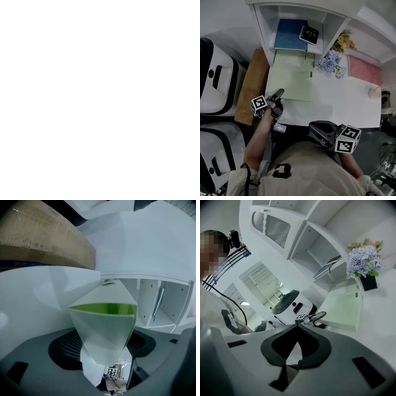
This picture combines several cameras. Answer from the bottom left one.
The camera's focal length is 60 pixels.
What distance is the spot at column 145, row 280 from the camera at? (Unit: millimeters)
263 millimeters
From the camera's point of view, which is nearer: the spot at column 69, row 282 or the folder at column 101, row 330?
the folder at column 101, row 330
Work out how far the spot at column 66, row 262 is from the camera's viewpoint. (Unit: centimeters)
18.0 centimeters
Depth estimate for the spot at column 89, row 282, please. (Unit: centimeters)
15.3 centimeters
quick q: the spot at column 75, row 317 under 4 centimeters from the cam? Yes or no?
no
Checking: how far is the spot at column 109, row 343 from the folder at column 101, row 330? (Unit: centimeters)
2.7 centimeters
